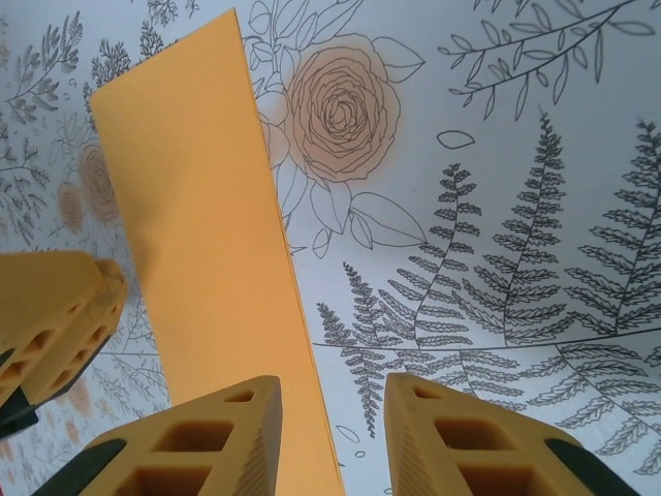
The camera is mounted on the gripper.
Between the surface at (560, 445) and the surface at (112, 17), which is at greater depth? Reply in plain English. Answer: I'd go with the surface at (112, 17).
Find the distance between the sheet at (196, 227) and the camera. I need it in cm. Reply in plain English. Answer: Its depth is about 16.8 centimetres.
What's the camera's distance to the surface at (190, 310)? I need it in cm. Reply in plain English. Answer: The surface at (190, 310) sits about 18.5 centimetres away.
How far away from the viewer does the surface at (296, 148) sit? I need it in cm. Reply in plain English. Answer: The depth is 12.9 centimetres.
